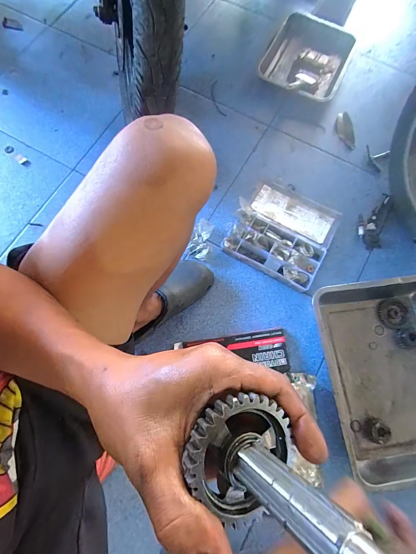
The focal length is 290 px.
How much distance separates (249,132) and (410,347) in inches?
27.10

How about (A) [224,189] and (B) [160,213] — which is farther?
(A) [224,189]

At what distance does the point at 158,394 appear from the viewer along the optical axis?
6.03 inches

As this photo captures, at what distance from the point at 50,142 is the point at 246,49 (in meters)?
0.673

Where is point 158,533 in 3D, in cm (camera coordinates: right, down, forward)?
(-2.2, 11.1, 12.4)

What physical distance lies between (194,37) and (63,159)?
577mm

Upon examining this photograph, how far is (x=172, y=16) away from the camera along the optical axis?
441mm

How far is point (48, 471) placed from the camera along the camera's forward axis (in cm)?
30.5

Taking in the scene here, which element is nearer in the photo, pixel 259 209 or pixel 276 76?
pixel 259 209

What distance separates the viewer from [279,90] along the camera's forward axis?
837mm

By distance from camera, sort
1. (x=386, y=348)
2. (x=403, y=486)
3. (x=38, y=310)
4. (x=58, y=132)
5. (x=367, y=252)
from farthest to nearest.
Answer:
(x=58, y=132) → (x=367, y=252) → (x=386, y=348) → (x=403, y=486) → (x=38, y=310)

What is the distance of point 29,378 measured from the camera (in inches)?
9.08

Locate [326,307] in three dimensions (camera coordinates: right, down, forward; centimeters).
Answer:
(27.8, 7.2, 67.1)

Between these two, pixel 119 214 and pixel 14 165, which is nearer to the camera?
pixel 119 214

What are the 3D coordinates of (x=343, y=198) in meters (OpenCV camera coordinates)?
(0.349, -0.203, 0.733)

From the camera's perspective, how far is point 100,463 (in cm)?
46.7

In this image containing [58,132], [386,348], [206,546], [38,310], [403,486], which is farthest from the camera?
[58,132]

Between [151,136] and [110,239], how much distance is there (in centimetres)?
9.0

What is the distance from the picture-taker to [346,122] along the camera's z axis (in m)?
0.824

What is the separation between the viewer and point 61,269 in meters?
0.259

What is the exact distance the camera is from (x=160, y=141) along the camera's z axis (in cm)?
22.5

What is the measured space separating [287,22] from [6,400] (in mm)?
1186

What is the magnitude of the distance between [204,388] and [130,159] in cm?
18.2
